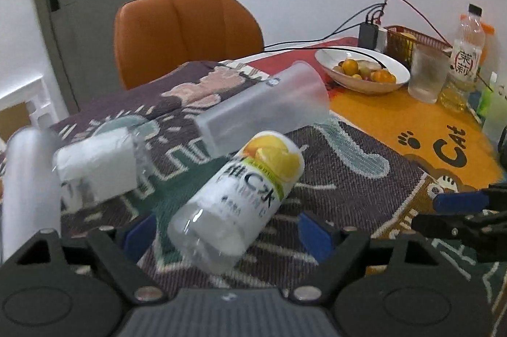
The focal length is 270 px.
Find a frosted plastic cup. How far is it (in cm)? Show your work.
Position in the image: (290, 100)
Edges: (201, 134), (325, 85)
Apparent size = sqrt((325 - 201)^2 + (134 - 85)^2) = 133 px
Physical size: about 15.1 cm
Depth = focal length * physical size / apparent size = 270 * 15.1 / 133 = 30.7 cm
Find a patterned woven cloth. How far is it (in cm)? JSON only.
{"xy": [357, 182], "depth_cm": 27.2}
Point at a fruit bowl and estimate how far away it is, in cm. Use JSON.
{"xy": [329, 58], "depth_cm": 51.7}
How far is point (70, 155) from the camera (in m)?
0.239
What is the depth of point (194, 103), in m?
0.411
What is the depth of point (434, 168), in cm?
28.9
